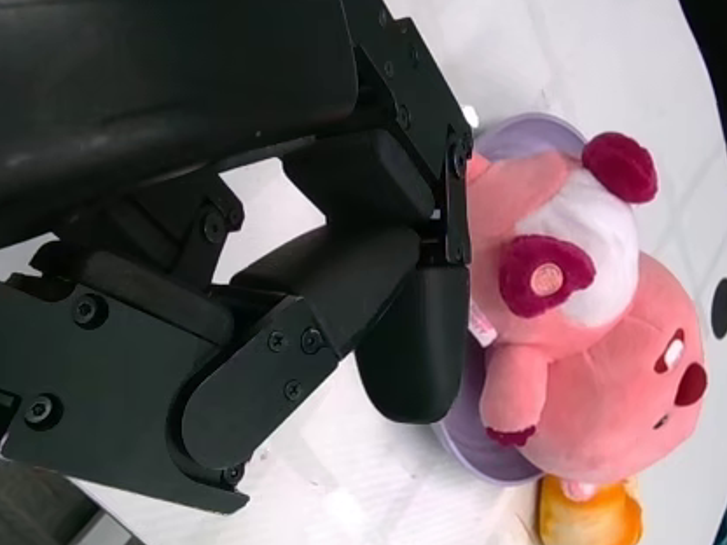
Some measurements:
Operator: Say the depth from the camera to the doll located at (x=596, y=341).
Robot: About 31.0 centimetres.
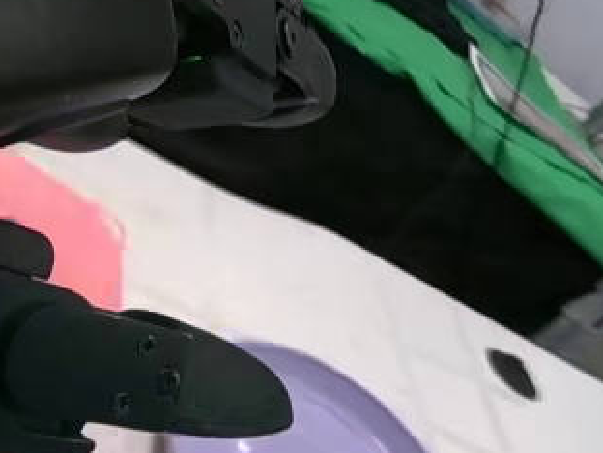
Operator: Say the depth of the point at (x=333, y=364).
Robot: About 54.8 centimetres.
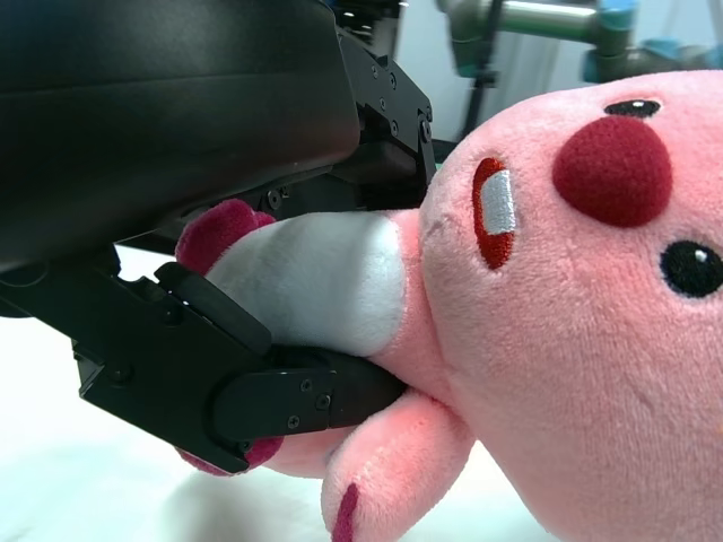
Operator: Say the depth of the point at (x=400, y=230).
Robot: About 9.4 centimetres.
